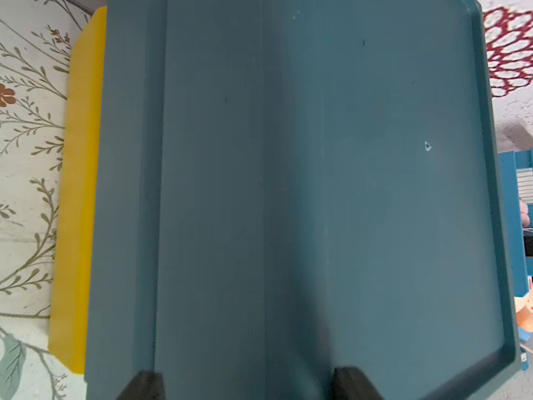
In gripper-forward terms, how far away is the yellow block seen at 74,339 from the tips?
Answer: Approximately 0.072 meters.
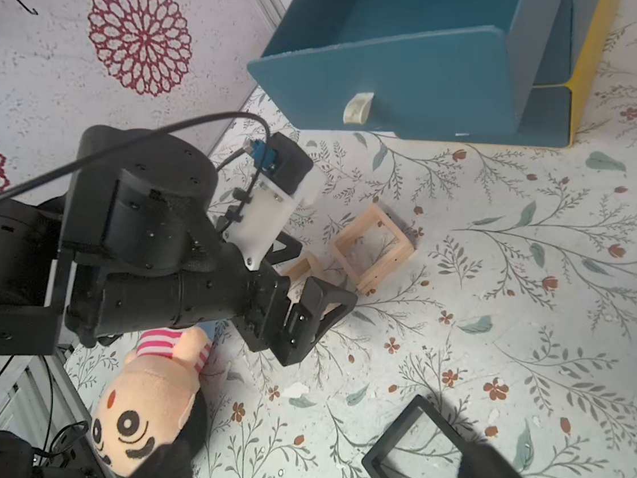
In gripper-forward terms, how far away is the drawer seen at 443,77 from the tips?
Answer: Approximately 0.165 meters.
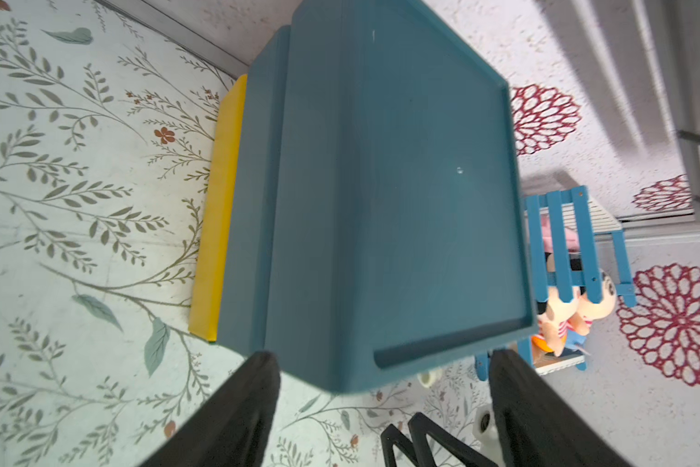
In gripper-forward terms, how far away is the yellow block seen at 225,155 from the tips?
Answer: Approximately 0.177 meters.
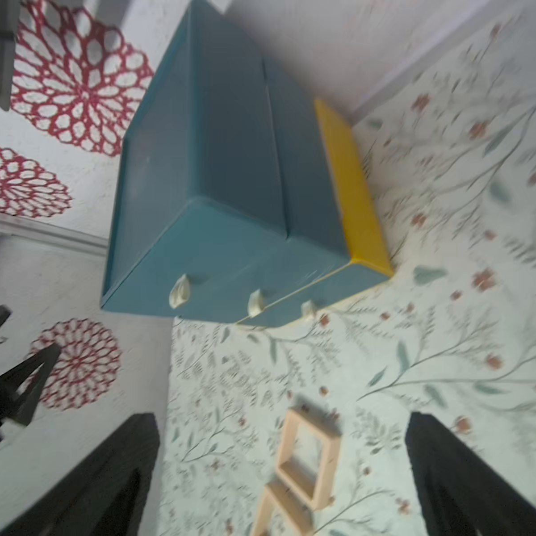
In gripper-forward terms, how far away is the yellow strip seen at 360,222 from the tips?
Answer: Approximately 0.219 meters.
